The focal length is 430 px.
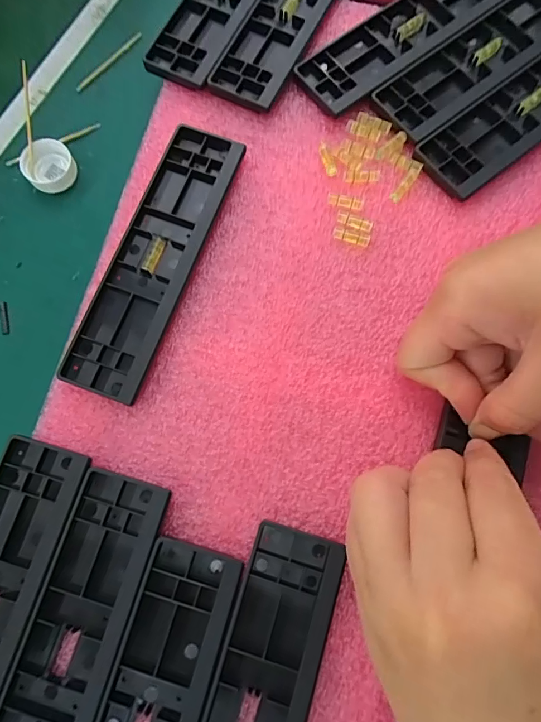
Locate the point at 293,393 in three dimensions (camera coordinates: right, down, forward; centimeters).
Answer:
(1.2, 1.7, 22.2)

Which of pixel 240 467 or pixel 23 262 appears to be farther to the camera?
pixel 23 262

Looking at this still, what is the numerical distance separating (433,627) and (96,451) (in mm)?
167

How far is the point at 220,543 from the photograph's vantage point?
0.206 meters

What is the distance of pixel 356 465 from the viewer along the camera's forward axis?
8.40 inches

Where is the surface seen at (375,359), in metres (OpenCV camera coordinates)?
(0.055, -0.001, 0.226)

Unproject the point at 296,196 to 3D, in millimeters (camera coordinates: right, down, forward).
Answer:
(15, -95, 248)

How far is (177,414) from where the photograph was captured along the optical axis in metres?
0.222

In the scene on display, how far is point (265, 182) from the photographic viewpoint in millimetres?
252

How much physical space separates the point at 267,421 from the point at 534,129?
22.6cm

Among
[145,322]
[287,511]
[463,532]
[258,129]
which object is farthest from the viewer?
[258,129]

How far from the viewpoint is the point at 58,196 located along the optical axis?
0.895ft

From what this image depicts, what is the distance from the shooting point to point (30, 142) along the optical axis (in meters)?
0.266

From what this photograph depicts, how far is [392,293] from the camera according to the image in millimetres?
235

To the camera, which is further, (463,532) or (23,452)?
(23,452)

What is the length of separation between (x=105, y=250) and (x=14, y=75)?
0.919 feet

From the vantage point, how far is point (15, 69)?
0.384 metres

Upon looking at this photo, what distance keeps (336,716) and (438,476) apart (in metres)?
0.121

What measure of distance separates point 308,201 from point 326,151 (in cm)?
3.2

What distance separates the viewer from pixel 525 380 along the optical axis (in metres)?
0.175

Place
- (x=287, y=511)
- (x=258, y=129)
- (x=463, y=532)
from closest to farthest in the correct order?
(x=463, y=532)
(x=287, y=511)
(x=258, y=129)

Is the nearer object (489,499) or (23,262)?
(489,499)

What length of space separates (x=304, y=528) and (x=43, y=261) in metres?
0.220
